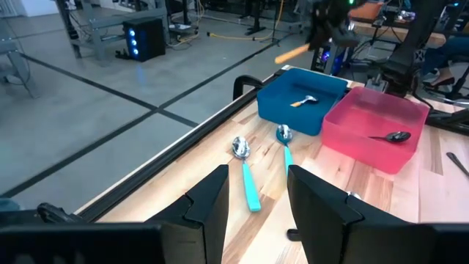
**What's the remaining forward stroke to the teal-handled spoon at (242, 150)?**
Around 0.375 meters.

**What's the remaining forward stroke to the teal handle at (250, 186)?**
Around 0.279 meters.

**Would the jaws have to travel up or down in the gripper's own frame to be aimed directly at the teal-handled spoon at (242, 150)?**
Down.

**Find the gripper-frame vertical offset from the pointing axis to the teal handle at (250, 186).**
Down by 0.183 meters.

